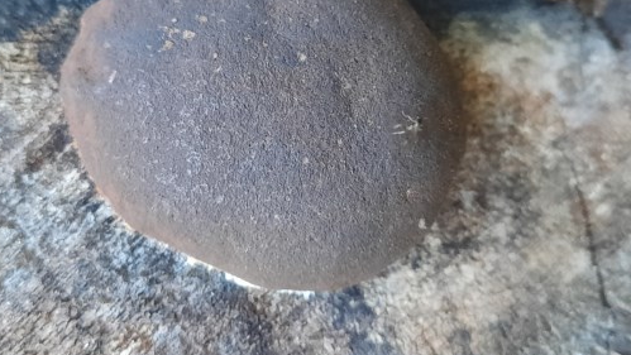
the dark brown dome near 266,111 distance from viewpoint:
5.1 inches
